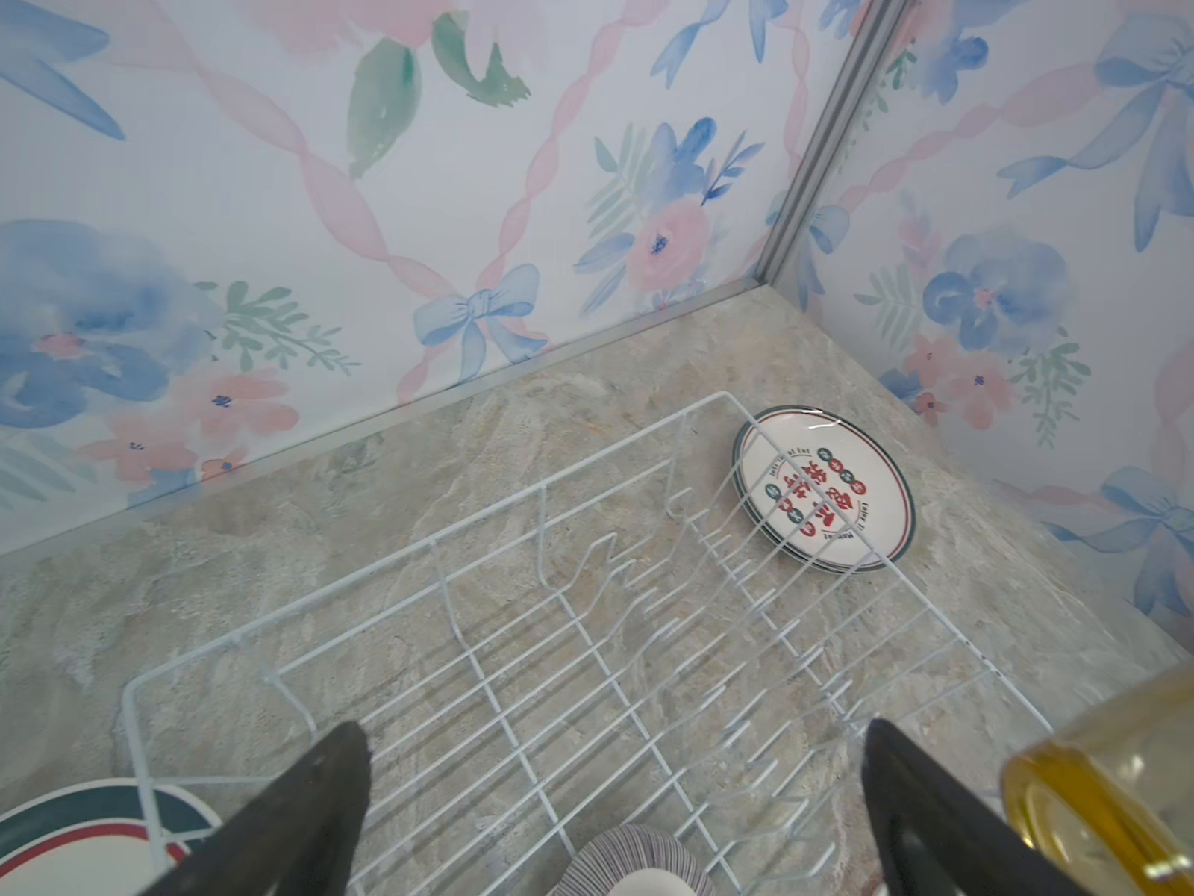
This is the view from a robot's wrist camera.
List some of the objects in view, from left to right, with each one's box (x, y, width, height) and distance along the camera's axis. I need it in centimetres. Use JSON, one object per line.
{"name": "white wire dish rack", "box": [123, 393, 920, 503], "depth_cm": 42.8}
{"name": "white plate with red pattern", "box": [732, 405, 184, 168], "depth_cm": 42.8}

